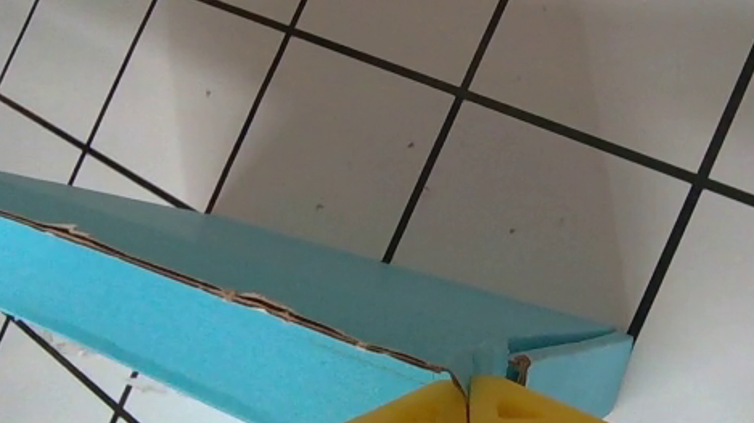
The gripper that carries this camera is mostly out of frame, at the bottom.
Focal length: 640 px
Input: To get the tool pointing straight at the paper box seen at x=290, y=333, which way do I go and by how much? A rough figure will do.
Output: Left: 3 centimetres, then up: 1 centimetre.
Input: What's the range from the camera to the paper box? A rough figure will do.
Output: 9 centimetres.
